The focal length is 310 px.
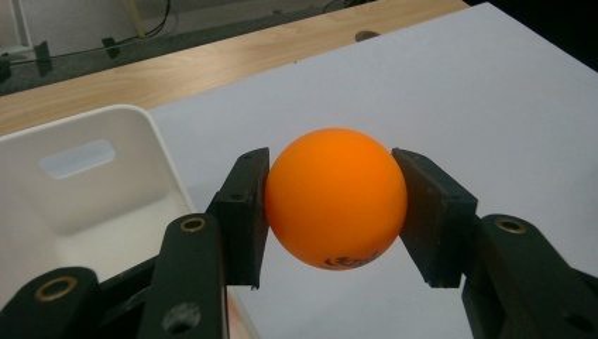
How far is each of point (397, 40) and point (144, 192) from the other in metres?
0.380

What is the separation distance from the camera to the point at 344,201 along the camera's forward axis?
7.7 cm

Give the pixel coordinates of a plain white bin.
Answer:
[85, 205]

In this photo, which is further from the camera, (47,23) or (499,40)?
(47,23)

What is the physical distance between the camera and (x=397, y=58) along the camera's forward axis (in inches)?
16.01

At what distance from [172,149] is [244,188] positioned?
239 millimetres

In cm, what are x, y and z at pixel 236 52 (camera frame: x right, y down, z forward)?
(-8.4, -15.6, 40.8)

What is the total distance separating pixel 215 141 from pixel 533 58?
1.543 ft

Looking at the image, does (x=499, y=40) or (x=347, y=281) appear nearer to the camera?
(x=347, y=281)

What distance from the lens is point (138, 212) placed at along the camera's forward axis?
248 millimetres

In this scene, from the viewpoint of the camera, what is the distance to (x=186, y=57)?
1.288 feet

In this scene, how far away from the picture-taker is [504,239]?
0.065 meters

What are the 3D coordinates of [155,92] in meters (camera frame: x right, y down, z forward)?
(-0.166, -0.090, 0.354)

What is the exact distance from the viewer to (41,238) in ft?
0.697

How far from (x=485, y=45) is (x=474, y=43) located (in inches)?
0.69

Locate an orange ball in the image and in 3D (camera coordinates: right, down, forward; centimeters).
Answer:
[336,197], at (0.9, 0.7, 7.8)

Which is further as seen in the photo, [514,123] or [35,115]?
[514,123]

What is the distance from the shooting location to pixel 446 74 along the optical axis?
0.402 metres

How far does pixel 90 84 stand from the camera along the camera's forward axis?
0.349 metres
